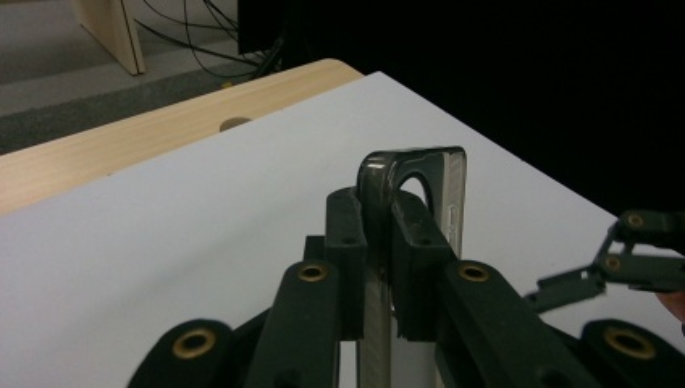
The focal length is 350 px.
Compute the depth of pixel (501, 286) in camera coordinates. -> Pixel (501, 286) is at a depth of 66mm.
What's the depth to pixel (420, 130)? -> The camera is separated from pixel (420, 130) by 451mm.
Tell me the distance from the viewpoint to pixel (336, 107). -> The distance from the camera to pixel (336, 107) is 453mm.
